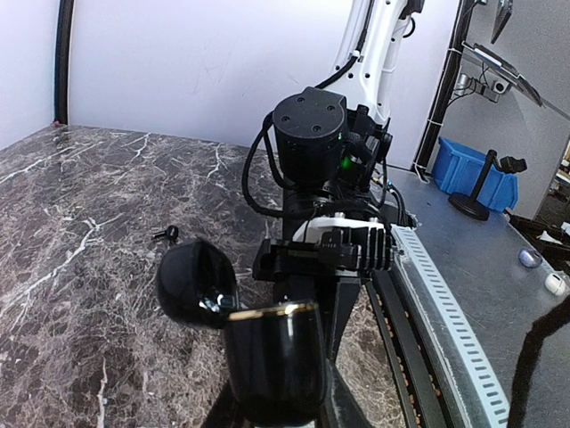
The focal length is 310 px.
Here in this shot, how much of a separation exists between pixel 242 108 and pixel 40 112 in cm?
54.7

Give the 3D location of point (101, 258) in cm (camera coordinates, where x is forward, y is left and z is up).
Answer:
(28.8, 18.9, -4.5)

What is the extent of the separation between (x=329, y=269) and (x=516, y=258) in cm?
49.2

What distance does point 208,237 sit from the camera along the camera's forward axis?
14.27 inches

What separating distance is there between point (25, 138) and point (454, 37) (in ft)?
3.506

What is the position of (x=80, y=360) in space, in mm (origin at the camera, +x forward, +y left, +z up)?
(185, 154, -113)

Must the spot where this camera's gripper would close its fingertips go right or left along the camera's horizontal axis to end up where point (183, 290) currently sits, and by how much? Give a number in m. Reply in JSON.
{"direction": "left", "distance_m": 0.022}

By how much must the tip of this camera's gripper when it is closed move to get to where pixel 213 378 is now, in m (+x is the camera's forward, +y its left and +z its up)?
(0.115, 0.052, -0.070)

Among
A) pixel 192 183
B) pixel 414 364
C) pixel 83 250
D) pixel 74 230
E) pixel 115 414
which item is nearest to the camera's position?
pixel 115 414

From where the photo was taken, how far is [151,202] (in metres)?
0.404

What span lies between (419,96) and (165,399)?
810 mm

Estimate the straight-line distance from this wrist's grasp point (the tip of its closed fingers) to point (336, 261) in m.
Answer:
0.088

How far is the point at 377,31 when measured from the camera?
281 millimetres

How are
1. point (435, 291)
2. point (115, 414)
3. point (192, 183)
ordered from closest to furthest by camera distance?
point (115, 414) < point (435, 291) < point (192, 183)

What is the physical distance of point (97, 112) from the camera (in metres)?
0.709

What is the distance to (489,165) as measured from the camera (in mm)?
574

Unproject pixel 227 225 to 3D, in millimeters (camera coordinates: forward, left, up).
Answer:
(394, 65, -12)

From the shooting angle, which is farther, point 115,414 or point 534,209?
point 534,209

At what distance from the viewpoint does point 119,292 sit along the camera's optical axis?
0.257 meters

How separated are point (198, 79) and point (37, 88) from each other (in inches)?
17.01

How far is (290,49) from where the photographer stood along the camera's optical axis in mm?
642

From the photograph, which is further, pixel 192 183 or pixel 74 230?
pixel 192 183

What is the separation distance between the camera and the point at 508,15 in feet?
1.524

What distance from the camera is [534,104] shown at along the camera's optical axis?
84.9 centimetres

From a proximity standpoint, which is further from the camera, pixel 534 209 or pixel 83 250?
pixel 534 209

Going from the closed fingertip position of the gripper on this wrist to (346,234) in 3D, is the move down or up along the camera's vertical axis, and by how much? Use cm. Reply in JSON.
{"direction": "up", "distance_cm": 4.3}

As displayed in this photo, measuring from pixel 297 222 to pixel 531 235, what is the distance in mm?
699
